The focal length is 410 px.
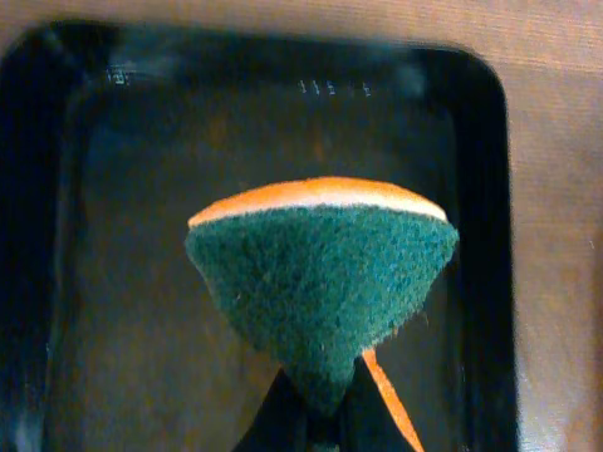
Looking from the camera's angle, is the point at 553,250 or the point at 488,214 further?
the point at 553,250

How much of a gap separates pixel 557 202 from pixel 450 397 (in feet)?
0.363

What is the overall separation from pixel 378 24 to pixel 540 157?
4.19 inches

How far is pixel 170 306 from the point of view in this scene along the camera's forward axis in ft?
0.580

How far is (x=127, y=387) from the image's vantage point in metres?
0.172

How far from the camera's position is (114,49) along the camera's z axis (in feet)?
0.537

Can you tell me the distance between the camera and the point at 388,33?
7.92 inches

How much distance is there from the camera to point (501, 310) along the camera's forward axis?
150 mm

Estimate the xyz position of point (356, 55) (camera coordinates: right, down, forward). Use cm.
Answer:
(2.2, -6.8, 16.2)

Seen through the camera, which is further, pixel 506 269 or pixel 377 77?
pixel 377 77

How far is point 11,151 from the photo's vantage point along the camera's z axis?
15.4 cm

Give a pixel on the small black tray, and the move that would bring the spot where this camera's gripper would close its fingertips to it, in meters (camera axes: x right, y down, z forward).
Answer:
[11, 276], offset (-0.110, -0.015, 0.059)

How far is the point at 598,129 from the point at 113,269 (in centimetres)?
24.7

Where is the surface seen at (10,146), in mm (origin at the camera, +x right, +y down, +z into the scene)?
(-105, -29, 153)

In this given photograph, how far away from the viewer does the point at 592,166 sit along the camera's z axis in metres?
0.201

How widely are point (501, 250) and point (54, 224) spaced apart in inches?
7.15

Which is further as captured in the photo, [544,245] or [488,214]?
[544,245]

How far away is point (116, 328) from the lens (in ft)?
0.573
